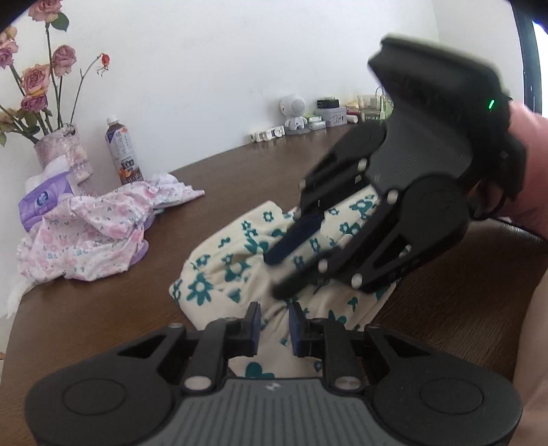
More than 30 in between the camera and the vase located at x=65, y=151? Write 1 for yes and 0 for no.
0
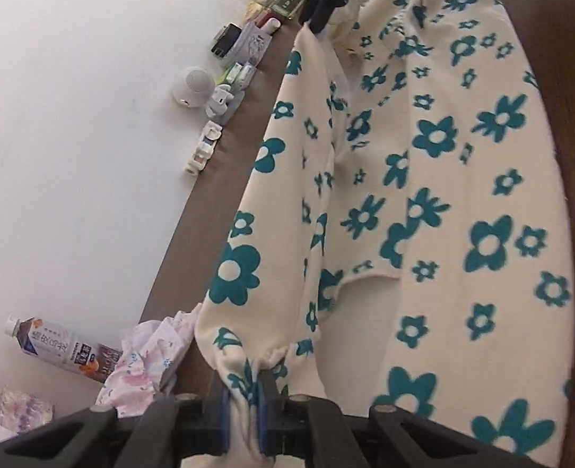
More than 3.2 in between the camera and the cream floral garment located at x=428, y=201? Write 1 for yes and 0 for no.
1
